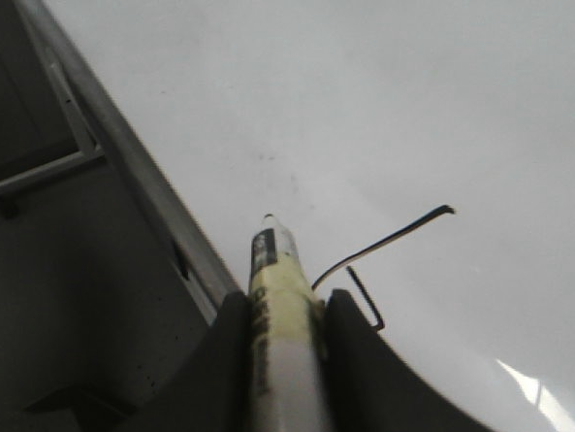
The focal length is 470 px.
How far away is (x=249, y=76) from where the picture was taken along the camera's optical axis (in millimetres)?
293

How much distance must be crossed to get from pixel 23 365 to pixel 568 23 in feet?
3.957

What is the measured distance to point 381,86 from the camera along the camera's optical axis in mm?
250

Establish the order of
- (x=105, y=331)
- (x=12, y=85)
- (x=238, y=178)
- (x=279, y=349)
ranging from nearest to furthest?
(x=279, y=349), (x=238, y=178), (x=12, y=85), (x=105, y=331)

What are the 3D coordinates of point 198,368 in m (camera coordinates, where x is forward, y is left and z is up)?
(0.081, 0.015, -0.025)

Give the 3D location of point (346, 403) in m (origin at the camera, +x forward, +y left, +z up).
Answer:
(0.073, -0.009, -0.028)

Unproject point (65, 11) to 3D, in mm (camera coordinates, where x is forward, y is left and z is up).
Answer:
(391, 184, 170)

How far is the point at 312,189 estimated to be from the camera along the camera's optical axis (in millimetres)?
266

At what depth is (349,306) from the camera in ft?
0.339

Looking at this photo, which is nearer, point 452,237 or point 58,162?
point 452,237

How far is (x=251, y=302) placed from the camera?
0.106 m

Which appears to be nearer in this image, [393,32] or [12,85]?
[393,32]

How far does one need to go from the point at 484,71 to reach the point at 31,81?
1.065 meters

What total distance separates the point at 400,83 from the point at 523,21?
0.061 meters

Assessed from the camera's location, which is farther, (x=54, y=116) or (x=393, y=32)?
(x=54, y=116)

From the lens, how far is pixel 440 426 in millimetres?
63

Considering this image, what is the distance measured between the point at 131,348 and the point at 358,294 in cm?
98.7

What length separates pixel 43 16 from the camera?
0.405m

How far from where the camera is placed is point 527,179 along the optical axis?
21.4cm

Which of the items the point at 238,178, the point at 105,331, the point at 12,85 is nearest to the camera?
the point at 238,178

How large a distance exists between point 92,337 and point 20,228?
0.367 metres

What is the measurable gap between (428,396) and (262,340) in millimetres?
32

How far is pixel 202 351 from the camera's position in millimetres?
86
